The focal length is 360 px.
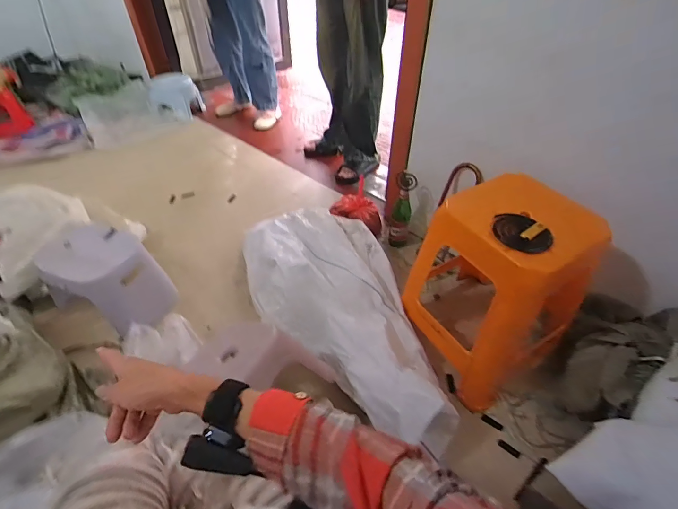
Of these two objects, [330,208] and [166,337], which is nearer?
[166,337]

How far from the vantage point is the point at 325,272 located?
1118 mm

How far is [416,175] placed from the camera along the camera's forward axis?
1.378 m

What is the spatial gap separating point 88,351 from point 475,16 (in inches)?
59.39

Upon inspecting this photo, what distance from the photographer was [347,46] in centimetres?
156.6

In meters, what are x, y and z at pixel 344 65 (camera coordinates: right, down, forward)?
(0.024, -0.848, 1.635)

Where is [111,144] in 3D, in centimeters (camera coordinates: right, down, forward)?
(-130.7, -62.8, 209.4)

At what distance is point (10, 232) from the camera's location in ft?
4.078

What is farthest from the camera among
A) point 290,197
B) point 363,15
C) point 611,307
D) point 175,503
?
point 290,197

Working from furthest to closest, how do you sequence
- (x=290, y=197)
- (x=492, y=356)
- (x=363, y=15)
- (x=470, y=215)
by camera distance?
(x=290, y=197)
(x=363, y=15)
(x=492, y=356)
(x=470, y=215)

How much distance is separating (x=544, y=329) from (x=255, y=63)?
1.985 m

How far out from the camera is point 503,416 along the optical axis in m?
0.998

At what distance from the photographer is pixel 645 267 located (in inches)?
47.33

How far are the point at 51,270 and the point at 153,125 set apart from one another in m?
1.501

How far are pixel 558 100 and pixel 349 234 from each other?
69.9cm

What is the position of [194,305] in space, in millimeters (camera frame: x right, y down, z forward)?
(-496, 175, 1252)

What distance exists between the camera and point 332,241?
118.6cm

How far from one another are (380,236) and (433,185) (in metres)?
0.289

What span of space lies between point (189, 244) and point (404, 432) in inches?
42.34

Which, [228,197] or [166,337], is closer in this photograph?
[166,337]

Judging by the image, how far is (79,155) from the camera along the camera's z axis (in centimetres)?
203.2

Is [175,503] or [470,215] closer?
[175,503]

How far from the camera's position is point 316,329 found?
3.472 ft
